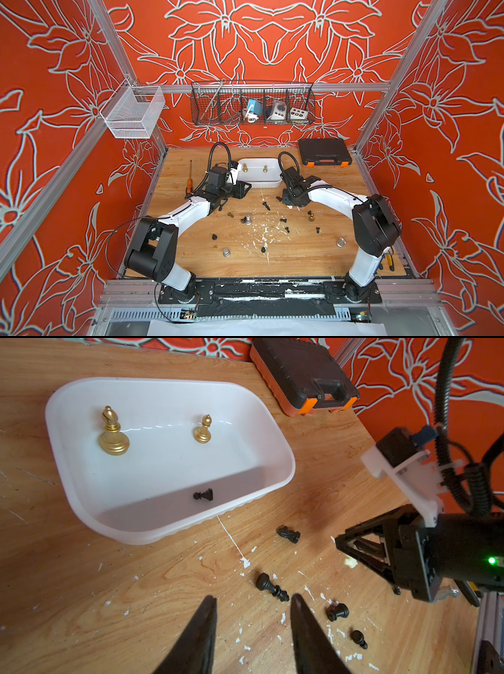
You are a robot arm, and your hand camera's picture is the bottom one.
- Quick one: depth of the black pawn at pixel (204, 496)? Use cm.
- 25.3 centimetres.
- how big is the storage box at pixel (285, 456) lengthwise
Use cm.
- 24.9 centimetres.
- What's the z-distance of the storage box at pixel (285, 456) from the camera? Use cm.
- 28.3 centimetres.
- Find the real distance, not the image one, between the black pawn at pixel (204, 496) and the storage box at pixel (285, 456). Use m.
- 0.124 metres.
